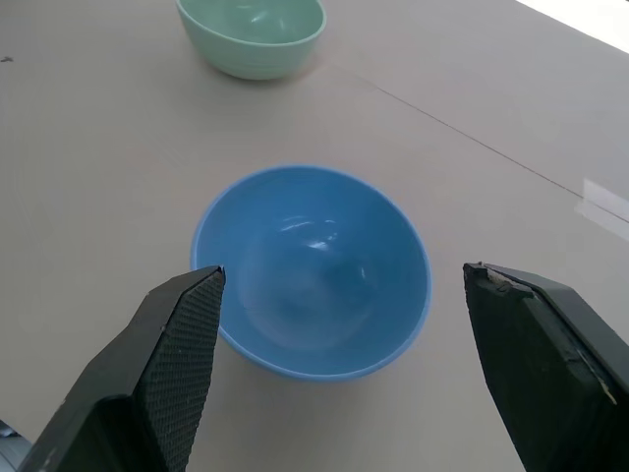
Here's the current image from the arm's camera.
### Depth reading at pixel [129, 77]? Tell me briefly.
The range from the camera to pixel [129, 77] is 0.337 m.

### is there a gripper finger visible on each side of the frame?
Yes, one each side

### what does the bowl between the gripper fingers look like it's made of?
It looks like smooth, glossy plastic or glazed ceramic.

### Please compare the blue bowl at [313, 270] and pixel [189, 70] and say which is nearer to the camera. Use a full sentence.
From the camera's viewpoint, the closer of the blue bowl at [313, 270] and pixel [189, 70] is the blue bowl at [313, 270].

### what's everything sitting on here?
A pale, plain tabletop

### Which of the two, pixel [541, 361] or pixel [110, 263], is further from the camera? Use a full sentence.
Between pixel [541, 361] and pixel [110, 263], the one lying at greater depth is pixel [110, 263].

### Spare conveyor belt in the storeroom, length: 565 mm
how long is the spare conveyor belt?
565 mm

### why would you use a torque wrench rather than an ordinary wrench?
It lets you tighten a fastener to a set torque so it's neither too loose nor overtightened.

### What's the distance from my viewpoint to pixel [415, 315]? Use a full sentence.
From the viewpoint of this photo, pixel [415, 315] is 0.194 m away.

